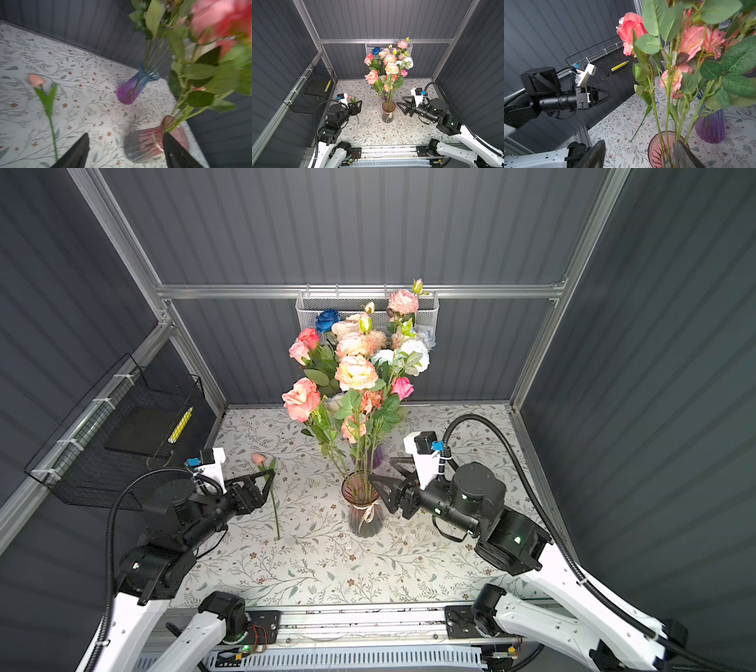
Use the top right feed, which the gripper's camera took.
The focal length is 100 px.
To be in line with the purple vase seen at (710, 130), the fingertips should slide 261 mm to the right.
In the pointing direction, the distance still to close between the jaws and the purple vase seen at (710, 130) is 201 mm.
